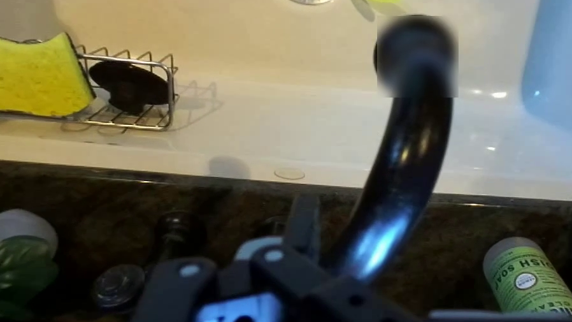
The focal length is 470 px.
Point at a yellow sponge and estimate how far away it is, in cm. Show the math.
Pixel: (10, 76)
Opposite edges: (17, 43), (20, 112)
Span in the image = sqrt((20 - 17)^2 + (112 - 43)^2) = 69 px
Real span: about 6.6 cm
Depth = focal length * real span / span in the image = 470 * 6.6 / 69 = 45.0 cm
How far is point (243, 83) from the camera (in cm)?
61.1
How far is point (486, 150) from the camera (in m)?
0.542
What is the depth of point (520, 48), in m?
0.616
